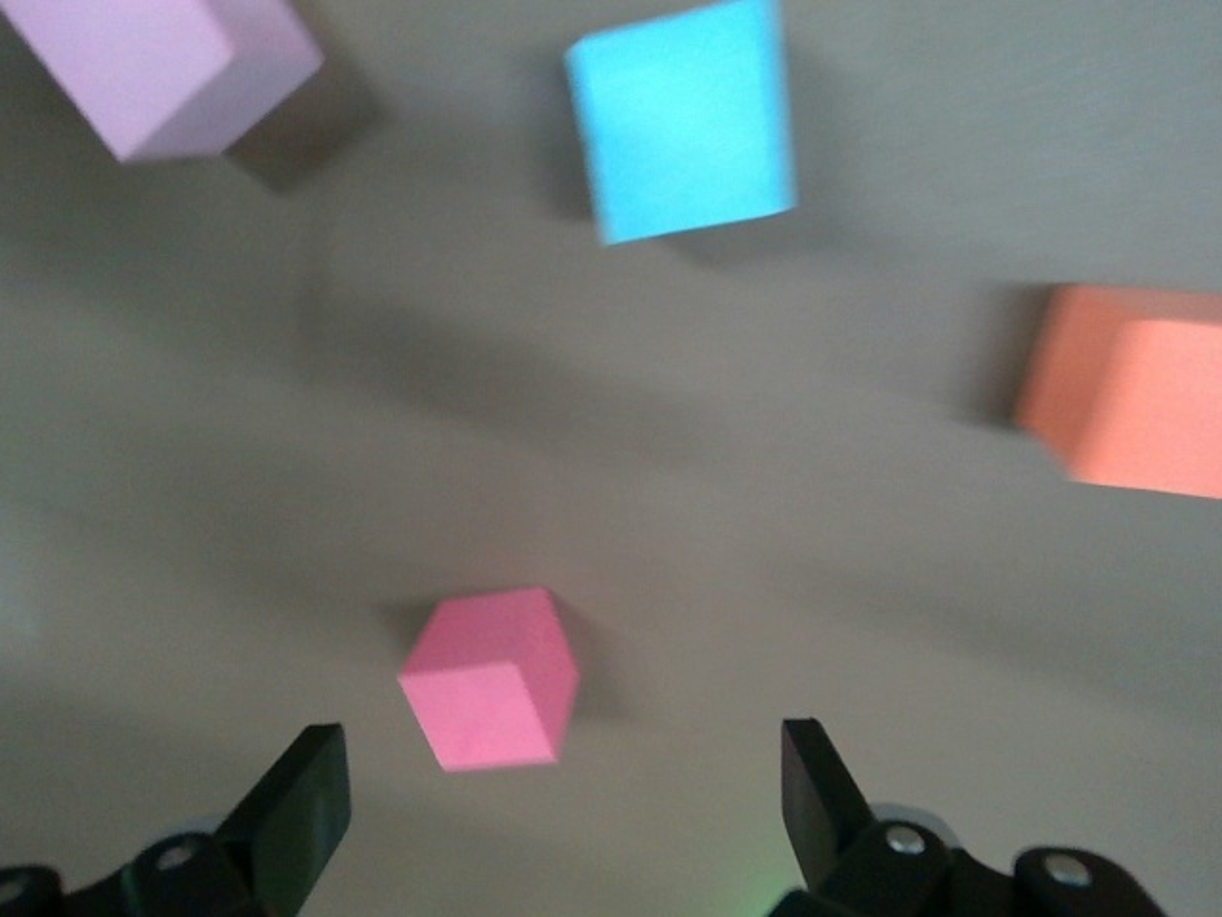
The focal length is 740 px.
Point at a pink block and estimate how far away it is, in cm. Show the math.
Location: (489, 673)
Edges: (478, 597), (500, 767)
Apparent span = sqrt((500 - 478)**2 + (767 - 597)**2) = 171 px
Actual span ~ 8.2 cm
Distance from the camera = focal length * actual span / apparent span = 740 * 8.2 / 171 = 35.5 cm
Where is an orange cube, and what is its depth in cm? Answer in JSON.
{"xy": [1121, 400], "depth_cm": 24.0}
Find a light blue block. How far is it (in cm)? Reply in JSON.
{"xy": [680, 100], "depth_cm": 22.0}
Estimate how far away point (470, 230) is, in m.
0.307
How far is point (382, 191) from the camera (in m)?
0.306
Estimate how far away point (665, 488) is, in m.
0.345
